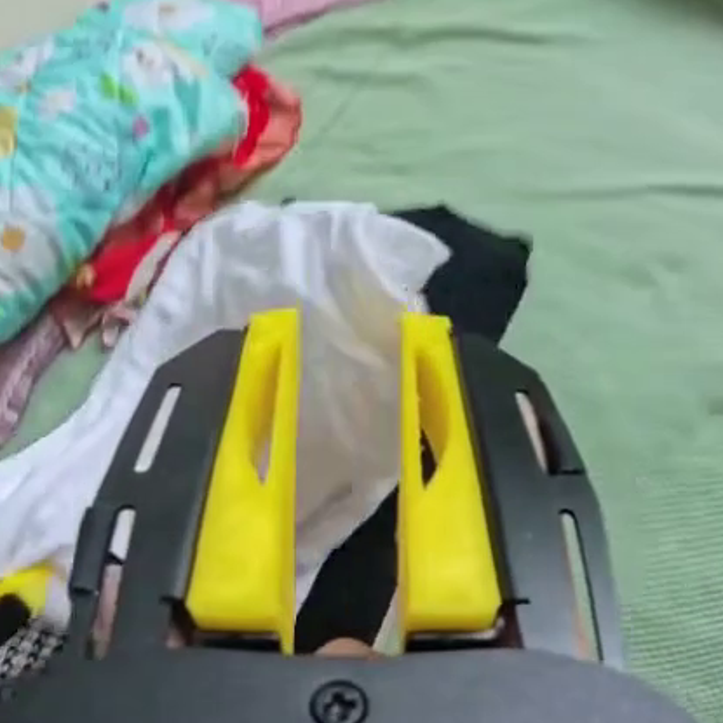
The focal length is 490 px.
i need the depth for the spot at pixel <533, 349>
(in meters) Leave out the unit.
Answer:
0.380
Compute the depth of the spot at pixel <678, 122> in camera coordinates. (in meters) Leave out the unit.
Answer:
0.436
What's the depth of the spot at pixel <626, 72> in this frame, in meters? Leave out the unit.
Answer:
0.483
what depth is the spot at pixel <91, 258> at
(in meters) Leave out the unit.
Answer:
0.469
